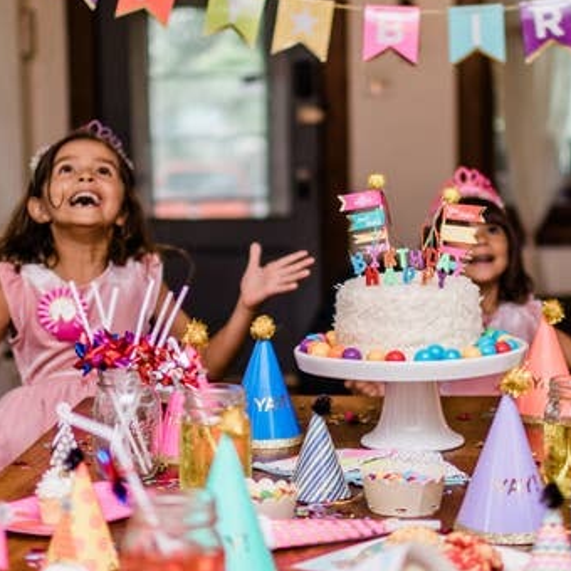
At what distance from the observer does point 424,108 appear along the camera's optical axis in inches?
287

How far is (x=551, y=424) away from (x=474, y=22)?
1.64 metres

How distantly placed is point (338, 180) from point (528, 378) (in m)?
5.17

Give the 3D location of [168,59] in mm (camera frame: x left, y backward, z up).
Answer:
(512, -7392, 991)

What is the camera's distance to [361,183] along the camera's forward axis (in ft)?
23.9

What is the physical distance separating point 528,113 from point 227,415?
5.41 meters

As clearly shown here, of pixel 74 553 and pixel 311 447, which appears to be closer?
pixel 74 553

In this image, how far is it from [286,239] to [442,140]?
2.66 ft

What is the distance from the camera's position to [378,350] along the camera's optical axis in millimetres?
2474

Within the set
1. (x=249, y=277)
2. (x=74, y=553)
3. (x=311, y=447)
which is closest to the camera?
(x=74, y=553)

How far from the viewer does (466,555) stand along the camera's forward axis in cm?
178

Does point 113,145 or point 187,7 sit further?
point 187,7

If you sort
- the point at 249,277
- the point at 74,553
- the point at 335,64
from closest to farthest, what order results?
the point at 74,553 → the point at 249,277 → the point at 335,64

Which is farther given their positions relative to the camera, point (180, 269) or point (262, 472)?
point (180, 269)

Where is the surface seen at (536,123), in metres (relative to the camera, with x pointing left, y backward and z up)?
(-1.10, -7.31, 0.71)

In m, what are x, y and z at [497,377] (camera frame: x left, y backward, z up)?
(-0.43, -3.39, -0.19)

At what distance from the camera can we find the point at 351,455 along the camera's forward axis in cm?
246

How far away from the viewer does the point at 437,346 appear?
2.45 m

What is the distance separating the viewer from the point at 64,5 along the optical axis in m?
7.30

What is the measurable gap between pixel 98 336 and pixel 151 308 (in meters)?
0.93

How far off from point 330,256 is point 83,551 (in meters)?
5.43

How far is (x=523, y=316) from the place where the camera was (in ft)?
11.7

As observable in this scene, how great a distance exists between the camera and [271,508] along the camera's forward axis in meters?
2.03
